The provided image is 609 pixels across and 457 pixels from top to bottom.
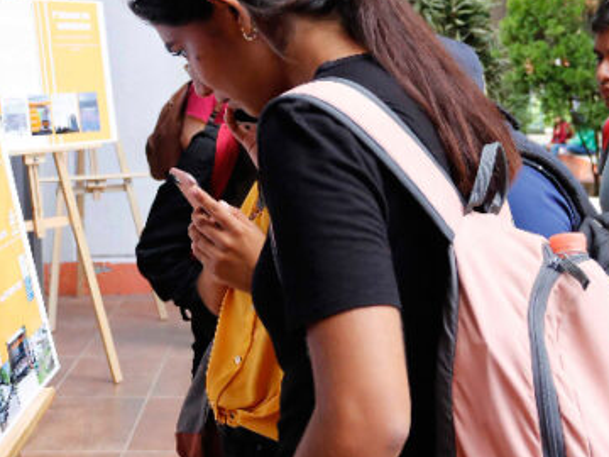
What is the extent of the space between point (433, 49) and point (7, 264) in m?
1.47

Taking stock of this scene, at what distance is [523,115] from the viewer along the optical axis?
9.61 meters

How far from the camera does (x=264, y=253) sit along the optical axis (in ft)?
3.24

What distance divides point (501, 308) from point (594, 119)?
5002mm

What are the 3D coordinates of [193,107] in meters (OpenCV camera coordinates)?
(-0.29, -0.31, 2.30)

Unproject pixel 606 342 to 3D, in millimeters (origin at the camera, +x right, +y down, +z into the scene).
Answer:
(315, 119, 946)

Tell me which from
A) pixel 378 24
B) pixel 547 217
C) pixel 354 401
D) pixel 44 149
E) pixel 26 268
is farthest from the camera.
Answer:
pixel 44 149

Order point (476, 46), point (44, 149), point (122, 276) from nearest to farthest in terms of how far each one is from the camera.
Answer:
point (44, 149) < point (122, 276) < point (476, 46)

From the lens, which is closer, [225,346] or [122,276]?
[225,346]

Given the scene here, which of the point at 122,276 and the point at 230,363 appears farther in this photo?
the point at 122,276

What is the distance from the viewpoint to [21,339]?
2.21 meters

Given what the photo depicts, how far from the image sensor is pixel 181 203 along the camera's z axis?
2.03 m

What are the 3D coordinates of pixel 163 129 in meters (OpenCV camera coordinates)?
(-0.37, -0.26, 2.32)

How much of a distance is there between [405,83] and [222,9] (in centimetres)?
23

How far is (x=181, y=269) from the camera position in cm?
200

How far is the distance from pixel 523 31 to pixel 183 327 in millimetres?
2858

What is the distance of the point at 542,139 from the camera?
18.3m

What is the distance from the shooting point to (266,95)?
1109 mm

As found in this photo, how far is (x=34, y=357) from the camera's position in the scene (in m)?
2.27

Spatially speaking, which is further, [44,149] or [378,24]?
[44,149]

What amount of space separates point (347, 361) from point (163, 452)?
321 cm

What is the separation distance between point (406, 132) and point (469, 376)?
0.85 ft

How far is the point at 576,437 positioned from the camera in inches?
35.1
